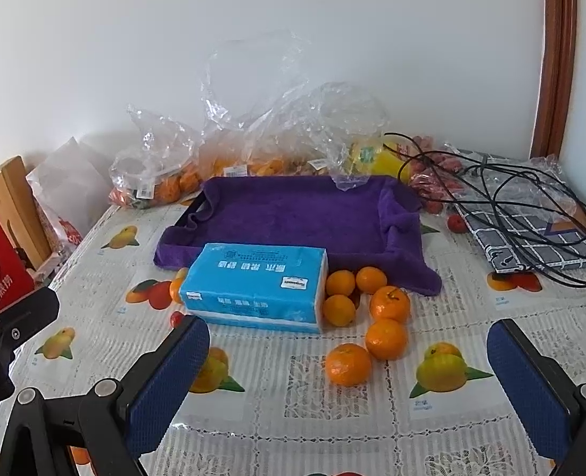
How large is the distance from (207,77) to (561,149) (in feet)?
2.35

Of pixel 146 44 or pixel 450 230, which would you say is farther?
pixel 146 44

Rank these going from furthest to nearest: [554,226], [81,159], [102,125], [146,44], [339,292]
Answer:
[102,125] > [81,159] > [146,44] > [554,226] > [339,292]

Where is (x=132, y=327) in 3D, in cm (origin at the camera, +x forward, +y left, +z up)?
(38.1, 21.3, -11.5)

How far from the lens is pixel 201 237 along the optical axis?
51.1 cm

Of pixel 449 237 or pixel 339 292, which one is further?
pixel 449 237

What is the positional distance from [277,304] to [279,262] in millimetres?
52

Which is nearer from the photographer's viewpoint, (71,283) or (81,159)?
(71,283)

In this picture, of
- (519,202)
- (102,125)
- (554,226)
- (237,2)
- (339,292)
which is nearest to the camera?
(339,292)

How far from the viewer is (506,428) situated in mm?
211

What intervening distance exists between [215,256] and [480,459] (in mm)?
344

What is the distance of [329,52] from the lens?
0.56m

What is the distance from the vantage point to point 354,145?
0.52 metres

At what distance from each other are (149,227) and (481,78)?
0.71 metres

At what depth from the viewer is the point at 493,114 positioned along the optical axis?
22.56 inches

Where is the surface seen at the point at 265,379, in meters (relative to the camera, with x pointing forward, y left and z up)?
(0.309, 0.032, -0.142)

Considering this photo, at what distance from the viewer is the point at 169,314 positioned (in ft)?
1.30

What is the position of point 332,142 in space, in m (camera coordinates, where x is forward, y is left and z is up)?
(0.462, -0.056, 0.139)

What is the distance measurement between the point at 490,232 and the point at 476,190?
98 millimetres

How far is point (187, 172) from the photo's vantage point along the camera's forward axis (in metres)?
0.64

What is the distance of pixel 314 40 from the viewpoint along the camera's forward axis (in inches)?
21.68

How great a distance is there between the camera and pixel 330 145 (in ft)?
1.55

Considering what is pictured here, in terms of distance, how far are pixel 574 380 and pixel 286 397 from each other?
296mm
